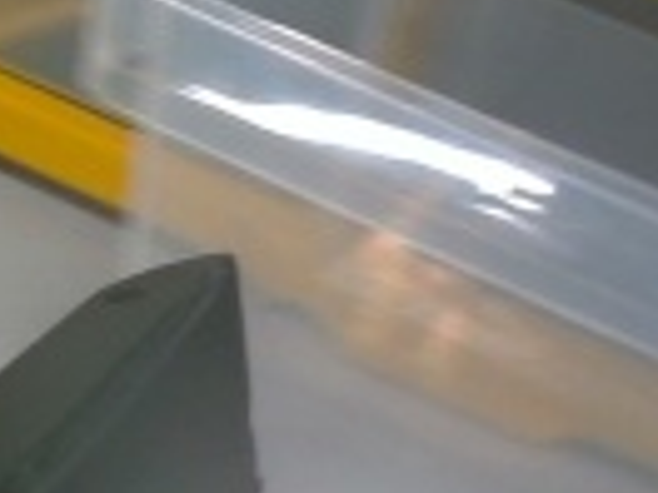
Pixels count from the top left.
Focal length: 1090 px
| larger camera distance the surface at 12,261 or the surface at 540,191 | the surface at 12,261 |
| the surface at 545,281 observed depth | 11.6 cm |
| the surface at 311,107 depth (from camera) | 12.6 cm |
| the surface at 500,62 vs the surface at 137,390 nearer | the surface at 137,390 |
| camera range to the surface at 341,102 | 12.5 cm |
